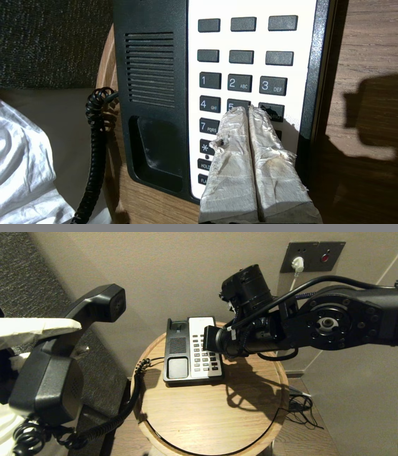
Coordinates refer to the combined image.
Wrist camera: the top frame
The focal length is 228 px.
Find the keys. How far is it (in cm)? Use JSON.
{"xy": [240, 83], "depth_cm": 13.5}
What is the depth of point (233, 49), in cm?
13.3
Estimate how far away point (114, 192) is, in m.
0.26
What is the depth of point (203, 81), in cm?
14.7
